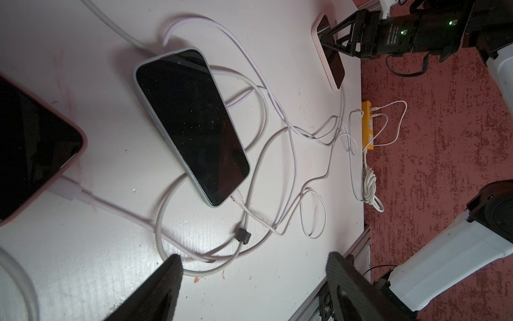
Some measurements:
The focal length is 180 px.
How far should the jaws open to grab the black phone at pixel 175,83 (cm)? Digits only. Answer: 7.5
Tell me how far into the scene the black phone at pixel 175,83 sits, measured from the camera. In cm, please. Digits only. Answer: 16.9
